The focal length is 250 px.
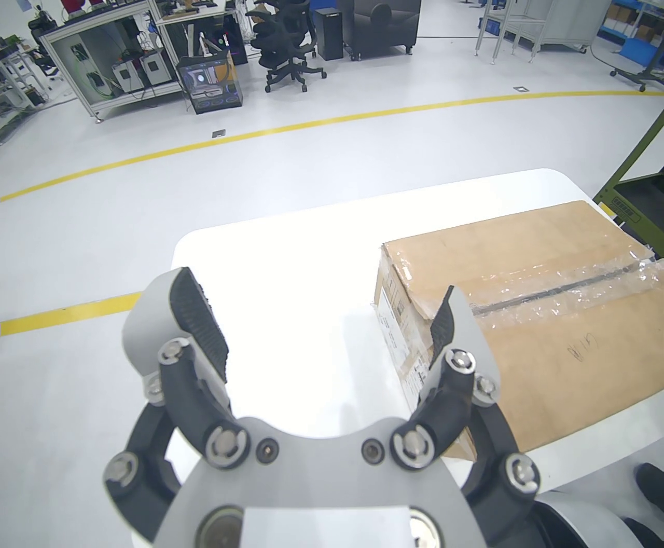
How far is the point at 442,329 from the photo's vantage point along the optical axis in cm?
10.6

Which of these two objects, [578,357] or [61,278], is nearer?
[578,357]

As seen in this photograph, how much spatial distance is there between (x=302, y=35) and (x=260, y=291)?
299.5 centimetres

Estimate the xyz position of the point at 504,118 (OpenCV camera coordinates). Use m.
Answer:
(1.577, -1.382, 2.037)

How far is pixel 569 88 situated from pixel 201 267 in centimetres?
402.8

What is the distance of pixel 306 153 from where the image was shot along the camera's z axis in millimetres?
1860

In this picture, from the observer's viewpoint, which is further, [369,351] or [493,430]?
[369,351]

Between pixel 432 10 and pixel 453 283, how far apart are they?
677.9cm

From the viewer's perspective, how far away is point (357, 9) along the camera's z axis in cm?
253.4

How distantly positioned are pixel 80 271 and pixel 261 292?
1.58m

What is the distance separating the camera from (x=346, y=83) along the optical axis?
255.7 centimetres

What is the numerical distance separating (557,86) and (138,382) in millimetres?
4410

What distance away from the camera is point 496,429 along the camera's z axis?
7.4 cm

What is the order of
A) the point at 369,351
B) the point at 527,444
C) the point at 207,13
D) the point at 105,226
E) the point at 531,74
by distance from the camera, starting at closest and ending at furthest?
the point at 527,444, the point at 369,351, the point at 105,226, the point at 207,13, the point at 531,74

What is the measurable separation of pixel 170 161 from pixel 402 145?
72.01 inches

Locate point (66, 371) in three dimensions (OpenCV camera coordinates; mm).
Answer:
(-1185, 437, 1055)

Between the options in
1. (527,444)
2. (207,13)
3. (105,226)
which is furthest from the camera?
(207,13)

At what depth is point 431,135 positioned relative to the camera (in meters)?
1.92

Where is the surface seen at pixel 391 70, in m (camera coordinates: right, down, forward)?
(0.786, -2.359, 2.715)

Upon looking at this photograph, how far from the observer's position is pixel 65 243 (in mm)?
1514

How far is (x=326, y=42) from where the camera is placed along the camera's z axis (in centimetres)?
286.0

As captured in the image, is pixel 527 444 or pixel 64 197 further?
pixel 64 197

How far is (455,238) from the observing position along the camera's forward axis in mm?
315
